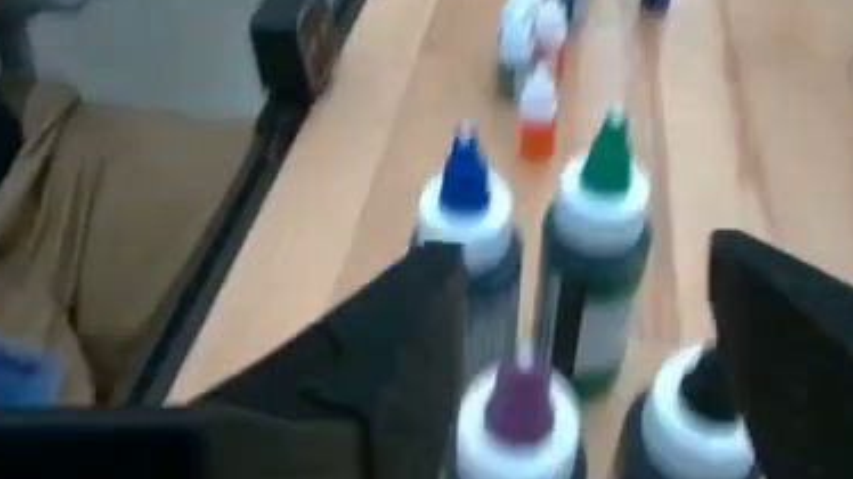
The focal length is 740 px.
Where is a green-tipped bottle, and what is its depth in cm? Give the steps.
Pixel: (598, 229)
Endpoints: (544, 249), (646, 256)
Size in the image = sqrt((646 - 544)^2 + (256 - 249)^2) = 102 px
Actual size ≈ 3.1 cm
Depth = focal length * actual size / size in the image = 740 * 3.1 / 102 = 22.5 cm
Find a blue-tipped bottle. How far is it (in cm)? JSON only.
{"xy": [466, 208], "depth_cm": 20.4}
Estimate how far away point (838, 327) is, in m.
0.07
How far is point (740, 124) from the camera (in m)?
0.40
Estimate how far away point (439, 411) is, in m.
0.08
